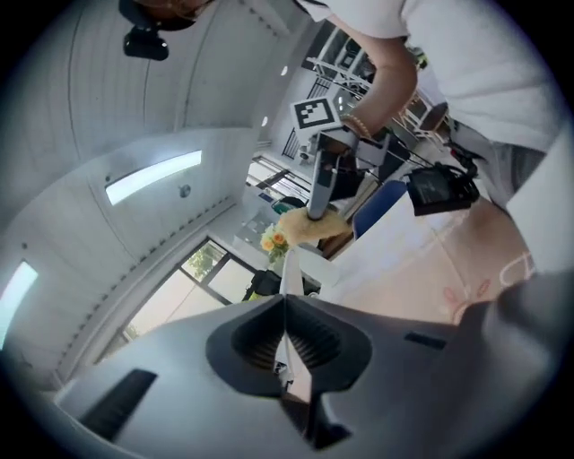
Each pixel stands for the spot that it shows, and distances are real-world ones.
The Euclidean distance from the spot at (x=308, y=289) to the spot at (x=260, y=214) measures 189.6 centimeters.
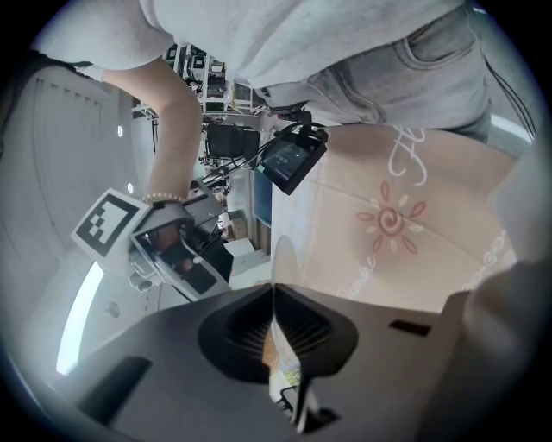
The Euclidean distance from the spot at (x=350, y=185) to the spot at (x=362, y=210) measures 5.4 centimeters.
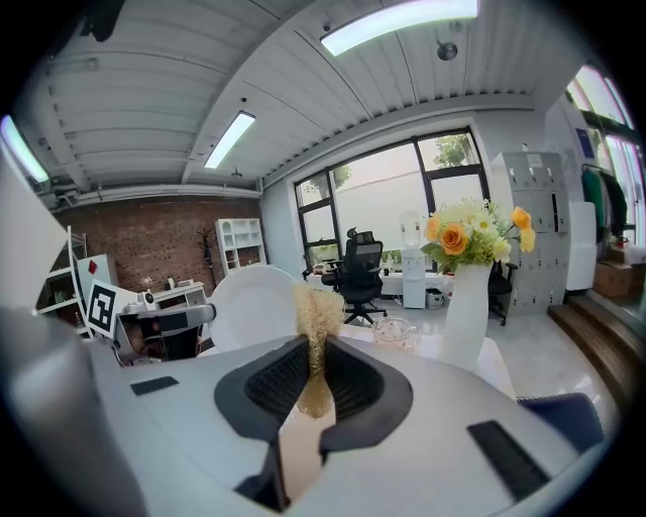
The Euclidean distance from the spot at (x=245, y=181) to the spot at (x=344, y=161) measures 244.7 centimeters.
